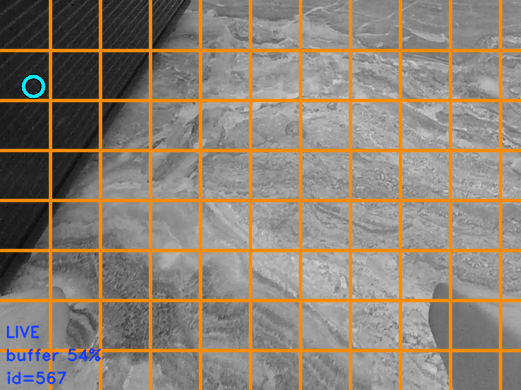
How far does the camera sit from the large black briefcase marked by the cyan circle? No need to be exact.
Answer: ~6 inches
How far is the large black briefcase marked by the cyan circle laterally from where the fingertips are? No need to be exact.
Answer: Left: 4 inches
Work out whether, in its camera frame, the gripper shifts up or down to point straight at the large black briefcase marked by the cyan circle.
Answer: Up
